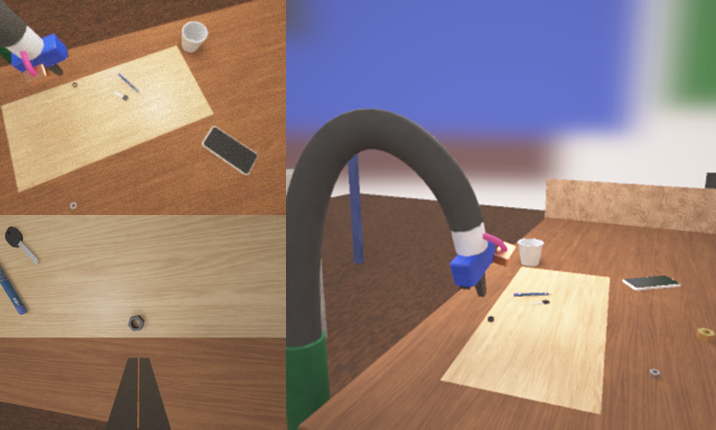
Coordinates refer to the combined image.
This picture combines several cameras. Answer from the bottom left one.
Operator: What translation, sideways and vertical only, points the jaws at the pen (inches)? Just the number. Use signs: + is right and down.
Robot: -6.4, -1.3
Operator: State the lateral offset of the key with respect to the gripper tips. Give it in inches. Just the number. Positive means right.
Robot: -5.7
Operator: How far should the end effector advance along its axis to be level with the pen (inches)? Just the number.
Robot: 4.4
Operator: How far should the fingers shift up or down, in the wrist frame, to be in line with the key (inches)? Just the number. Count down as positive.
Robot: -3.7
Operator: In this image, is the nut less than 1 in from the tips of the fingers?
Robot: Nope
Operator: gripper pushed 7.8 in where it points... still short of the key?
Robot: Nope
